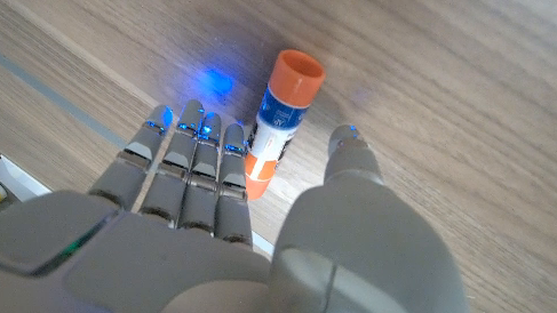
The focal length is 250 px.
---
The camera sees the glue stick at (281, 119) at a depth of 14.7 cm.
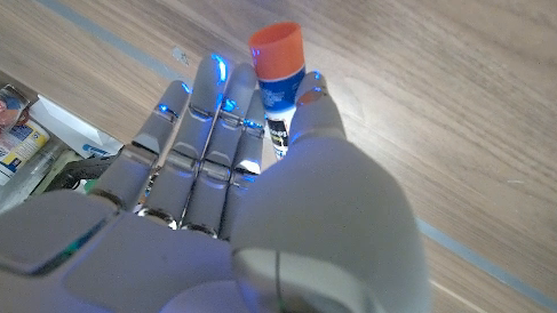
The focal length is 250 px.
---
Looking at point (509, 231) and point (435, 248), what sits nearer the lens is point (509, 231).
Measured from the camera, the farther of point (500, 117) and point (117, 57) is point (117, 57).
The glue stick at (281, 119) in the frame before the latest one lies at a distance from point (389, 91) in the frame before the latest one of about 5.9 cm.
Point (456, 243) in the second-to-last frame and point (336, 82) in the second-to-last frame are 13.4 cm apart.
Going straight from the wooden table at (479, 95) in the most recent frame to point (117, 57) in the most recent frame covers 33.8 cm.
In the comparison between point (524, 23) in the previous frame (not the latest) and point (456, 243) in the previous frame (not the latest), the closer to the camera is point (524, 23) in the previous frame (not the latest).
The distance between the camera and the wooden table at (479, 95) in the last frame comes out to 18.3 cm.
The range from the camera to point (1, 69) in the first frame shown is 25.9 cm.
